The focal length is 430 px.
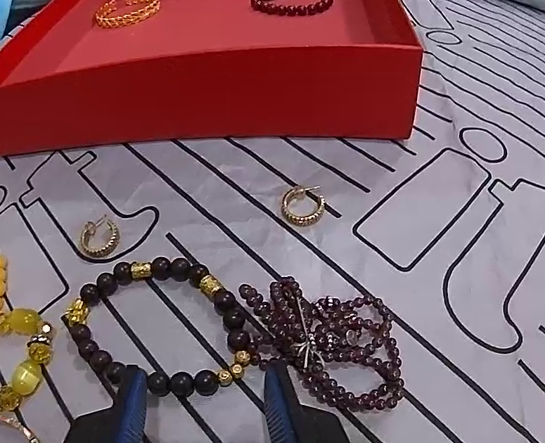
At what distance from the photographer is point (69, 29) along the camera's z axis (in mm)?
302

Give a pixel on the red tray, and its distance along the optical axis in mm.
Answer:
[204,100], 194 mm

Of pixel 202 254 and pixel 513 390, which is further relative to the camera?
pixel 202 254

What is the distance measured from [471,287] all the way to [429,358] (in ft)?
0.12

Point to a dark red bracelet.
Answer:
(291, 1)

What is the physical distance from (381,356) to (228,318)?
0.06 meters

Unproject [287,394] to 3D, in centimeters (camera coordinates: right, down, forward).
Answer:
(0.5, 4.2, 10.1)

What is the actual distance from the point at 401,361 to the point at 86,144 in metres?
0.19

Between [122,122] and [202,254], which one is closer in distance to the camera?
[202,254]

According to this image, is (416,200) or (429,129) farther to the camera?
(429,129)

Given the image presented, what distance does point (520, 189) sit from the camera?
0.18 m

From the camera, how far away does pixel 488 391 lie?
127 mm

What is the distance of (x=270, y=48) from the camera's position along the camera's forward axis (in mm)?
170

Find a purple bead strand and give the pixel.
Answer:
(335,353)

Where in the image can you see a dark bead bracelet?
(162, 323)

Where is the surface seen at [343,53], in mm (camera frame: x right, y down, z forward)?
(31, -69, 169)

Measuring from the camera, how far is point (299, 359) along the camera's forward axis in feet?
0.46

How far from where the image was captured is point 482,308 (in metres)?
0.15

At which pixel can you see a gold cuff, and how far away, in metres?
[127, 8], 0.351 metres

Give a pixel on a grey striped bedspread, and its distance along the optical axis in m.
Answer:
[520,361], 0.132 m

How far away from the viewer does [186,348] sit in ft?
0.48

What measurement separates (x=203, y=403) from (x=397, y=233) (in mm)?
99

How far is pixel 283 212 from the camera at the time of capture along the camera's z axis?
17.9 cm
